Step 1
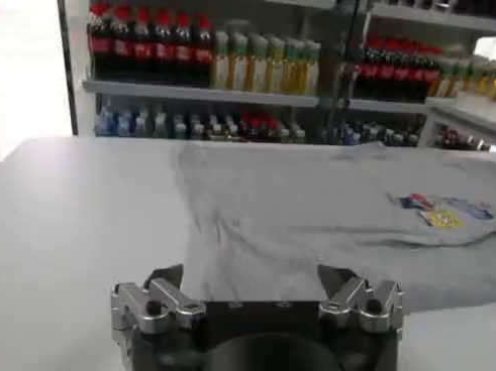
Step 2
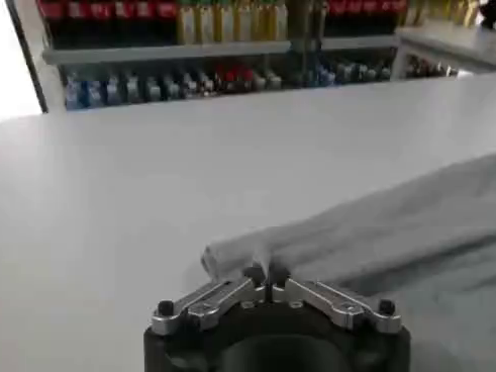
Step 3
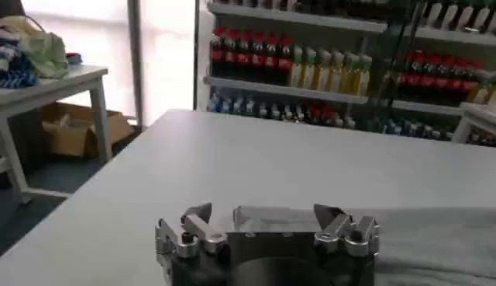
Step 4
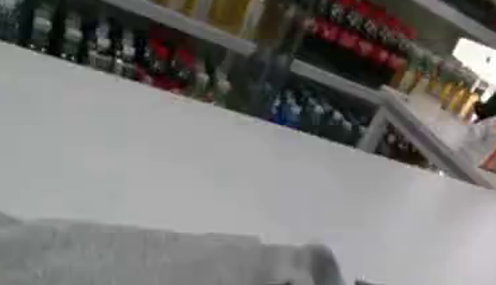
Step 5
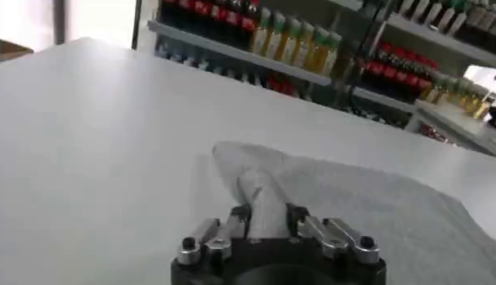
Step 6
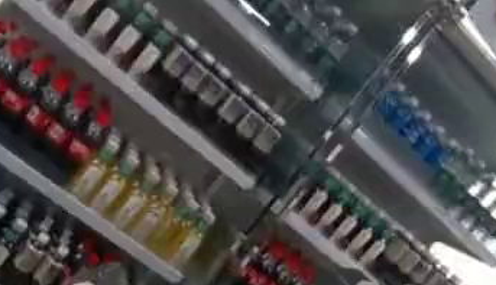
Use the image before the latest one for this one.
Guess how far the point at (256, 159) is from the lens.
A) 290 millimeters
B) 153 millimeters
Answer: A)
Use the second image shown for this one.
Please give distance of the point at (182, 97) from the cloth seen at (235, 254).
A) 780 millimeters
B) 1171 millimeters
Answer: B)
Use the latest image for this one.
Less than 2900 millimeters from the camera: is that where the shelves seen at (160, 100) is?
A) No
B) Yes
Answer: B)
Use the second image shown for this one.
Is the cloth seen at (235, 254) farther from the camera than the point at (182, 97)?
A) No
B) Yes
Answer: A)
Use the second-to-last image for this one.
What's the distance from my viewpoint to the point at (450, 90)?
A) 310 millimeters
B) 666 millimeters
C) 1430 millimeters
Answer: C)
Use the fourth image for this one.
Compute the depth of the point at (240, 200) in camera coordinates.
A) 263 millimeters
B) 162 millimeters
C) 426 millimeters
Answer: C)
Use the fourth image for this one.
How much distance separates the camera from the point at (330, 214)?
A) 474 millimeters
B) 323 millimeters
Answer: A)
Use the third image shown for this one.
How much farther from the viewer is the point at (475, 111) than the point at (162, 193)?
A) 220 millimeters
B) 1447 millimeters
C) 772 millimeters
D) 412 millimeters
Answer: C)
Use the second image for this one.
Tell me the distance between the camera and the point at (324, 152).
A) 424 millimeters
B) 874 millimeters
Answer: A)
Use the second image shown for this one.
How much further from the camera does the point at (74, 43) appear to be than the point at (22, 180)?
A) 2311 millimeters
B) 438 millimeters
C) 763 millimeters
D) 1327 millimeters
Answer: C)
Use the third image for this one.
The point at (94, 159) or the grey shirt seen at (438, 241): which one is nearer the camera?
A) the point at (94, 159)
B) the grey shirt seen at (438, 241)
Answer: B)
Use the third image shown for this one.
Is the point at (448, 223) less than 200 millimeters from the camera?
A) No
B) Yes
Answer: A)
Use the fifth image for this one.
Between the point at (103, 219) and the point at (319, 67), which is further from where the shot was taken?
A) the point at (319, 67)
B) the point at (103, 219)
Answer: A)
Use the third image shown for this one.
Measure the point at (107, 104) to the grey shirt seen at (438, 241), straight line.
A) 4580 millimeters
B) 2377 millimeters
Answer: B)
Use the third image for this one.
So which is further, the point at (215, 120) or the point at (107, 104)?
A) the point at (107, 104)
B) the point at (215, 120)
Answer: A)
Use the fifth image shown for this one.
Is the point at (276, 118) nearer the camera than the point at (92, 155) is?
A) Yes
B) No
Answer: B)
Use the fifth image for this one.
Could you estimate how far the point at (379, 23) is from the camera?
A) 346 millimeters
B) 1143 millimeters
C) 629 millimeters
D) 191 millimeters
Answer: B)
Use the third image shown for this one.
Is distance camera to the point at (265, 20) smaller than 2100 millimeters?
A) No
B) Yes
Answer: B)
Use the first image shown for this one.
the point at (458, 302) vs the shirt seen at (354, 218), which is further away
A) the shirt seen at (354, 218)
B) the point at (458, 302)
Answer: A)
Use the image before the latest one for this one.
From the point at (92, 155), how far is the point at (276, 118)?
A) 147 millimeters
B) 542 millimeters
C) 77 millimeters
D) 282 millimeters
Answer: D)
